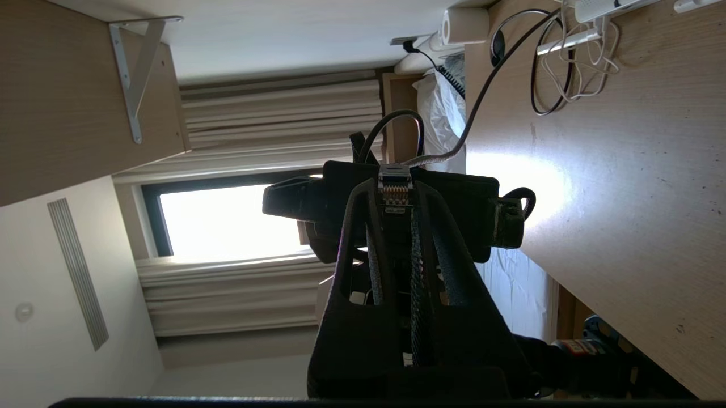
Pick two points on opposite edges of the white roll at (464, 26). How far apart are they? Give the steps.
Real span ≈ 11.1 cm
Edges: (442, 26), (488, 26)
Span in the image = 488 - 442 = 46 px
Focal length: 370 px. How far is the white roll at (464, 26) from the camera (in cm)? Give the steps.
Depth = focal length × real span / span in the image = 370 × 11.1 / 46 = 89.3 cm
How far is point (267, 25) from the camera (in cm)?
91.1
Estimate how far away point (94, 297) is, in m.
2.259
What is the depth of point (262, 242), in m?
2.948
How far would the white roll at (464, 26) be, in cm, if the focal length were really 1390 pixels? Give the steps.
Depth = focal length × real span / span in the image = 1390 × 11.1 / 46 = 335.4 cm
